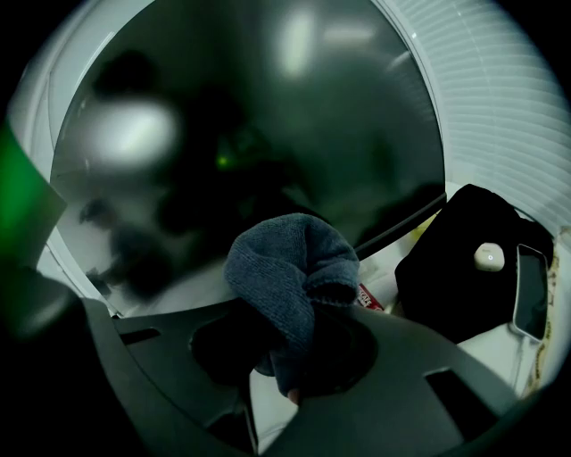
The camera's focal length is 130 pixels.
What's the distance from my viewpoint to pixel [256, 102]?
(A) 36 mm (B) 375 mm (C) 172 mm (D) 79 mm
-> D
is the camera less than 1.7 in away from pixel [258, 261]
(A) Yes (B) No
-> B
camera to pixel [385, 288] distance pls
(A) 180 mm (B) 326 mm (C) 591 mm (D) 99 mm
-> A
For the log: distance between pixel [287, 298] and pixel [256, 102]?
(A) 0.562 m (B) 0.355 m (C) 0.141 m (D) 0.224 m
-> C
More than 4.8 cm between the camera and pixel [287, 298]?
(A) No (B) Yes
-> B
